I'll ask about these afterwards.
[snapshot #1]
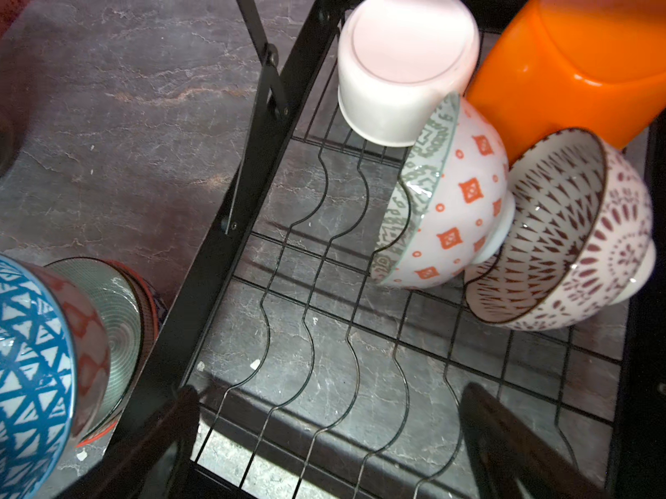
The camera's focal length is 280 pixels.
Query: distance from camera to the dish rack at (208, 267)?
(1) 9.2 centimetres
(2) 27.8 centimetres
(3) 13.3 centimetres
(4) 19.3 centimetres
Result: (4) 19.3 centimetres
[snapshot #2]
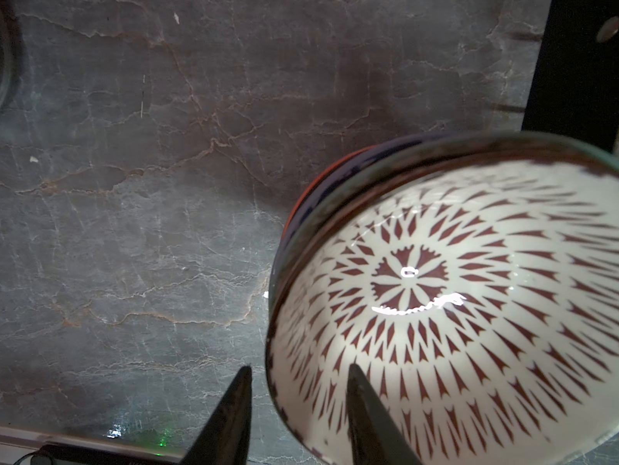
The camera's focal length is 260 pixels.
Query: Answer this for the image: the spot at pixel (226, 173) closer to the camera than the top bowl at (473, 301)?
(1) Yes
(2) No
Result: (2) No
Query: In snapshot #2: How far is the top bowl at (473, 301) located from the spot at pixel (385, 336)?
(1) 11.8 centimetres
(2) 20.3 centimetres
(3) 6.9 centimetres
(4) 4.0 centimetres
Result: (4) 4.0 centimetres
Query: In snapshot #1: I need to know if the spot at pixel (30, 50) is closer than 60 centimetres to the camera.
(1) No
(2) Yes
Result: (2) Yes
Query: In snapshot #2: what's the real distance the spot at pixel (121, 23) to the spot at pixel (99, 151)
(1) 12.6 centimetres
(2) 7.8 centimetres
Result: (2) 7.8 centimetres
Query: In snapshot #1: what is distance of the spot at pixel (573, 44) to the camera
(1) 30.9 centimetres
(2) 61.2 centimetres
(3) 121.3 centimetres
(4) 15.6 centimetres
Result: (4) 15.6 centimetres
